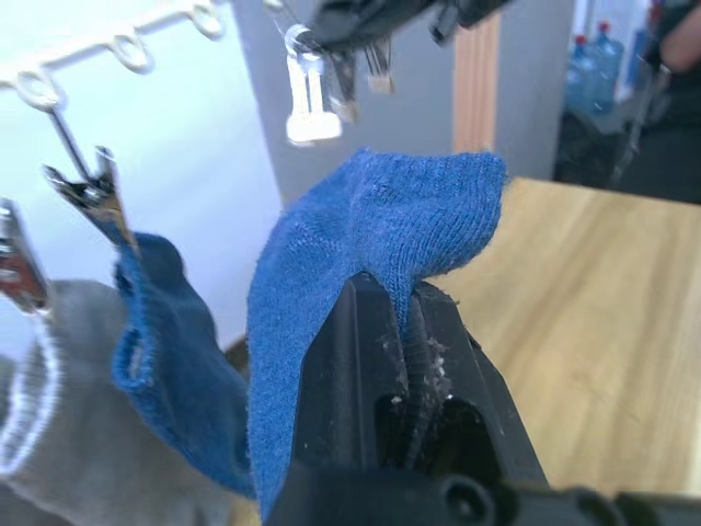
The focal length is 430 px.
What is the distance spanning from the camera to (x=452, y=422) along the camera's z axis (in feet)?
0.202

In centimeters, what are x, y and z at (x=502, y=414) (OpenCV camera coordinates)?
(2.2, 2.2, 6.2)

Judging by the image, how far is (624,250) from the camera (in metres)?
0.424

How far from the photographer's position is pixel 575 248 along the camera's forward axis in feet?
1.464

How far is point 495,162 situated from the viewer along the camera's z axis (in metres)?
0.099

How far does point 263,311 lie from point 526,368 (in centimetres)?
28.4

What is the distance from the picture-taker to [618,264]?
41.2cm

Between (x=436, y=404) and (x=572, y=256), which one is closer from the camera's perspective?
(x=436, y=404)

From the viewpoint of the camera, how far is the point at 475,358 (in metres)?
0.069

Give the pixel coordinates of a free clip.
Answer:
(308, 99)

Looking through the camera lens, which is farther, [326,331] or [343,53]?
[343,53]

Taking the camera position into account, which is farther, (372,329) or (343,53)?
(343,53)

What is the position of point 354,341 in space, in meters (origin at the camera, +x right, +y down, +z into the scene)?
(0.001, 0.012, 0.068)

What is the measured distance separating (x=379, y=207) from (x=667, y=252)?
42.4 cm

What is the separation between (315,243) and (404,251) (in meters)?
0.037

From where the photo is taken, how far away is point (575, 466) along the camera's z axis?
27.8 centimetres

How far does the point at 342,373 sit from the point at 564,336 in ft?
1.155

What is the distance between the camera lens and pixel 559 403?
0.314 m
